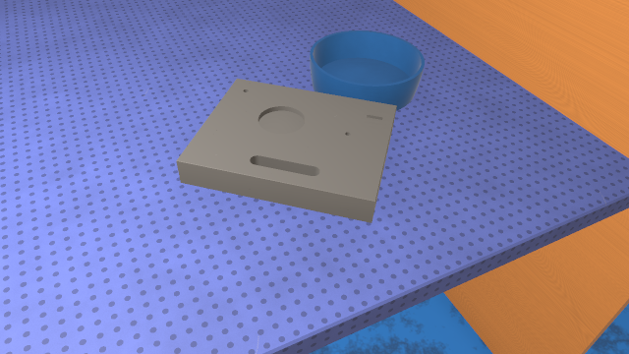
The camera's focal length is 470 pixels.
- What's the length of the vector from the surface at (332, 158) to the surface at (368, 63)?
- 25 cm.
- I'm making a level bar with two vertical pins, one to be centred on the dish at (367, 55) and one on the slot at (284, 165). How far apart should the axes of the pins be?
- 22 cm.
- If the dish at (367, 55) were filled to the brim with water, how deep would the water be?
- 4 cm.
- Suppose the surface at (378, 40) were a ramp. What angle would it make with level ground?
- 86 deg.
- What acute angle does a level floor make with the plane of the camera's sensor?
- 48 deg.
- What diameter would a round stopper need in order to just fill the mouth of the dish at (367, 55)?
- 14 cm.
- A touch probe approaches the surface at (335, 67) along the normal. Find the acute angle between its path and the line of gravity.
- 1 deg.
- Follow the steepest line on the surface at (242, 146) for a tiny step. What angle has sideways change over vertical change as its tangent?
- 90 deg.
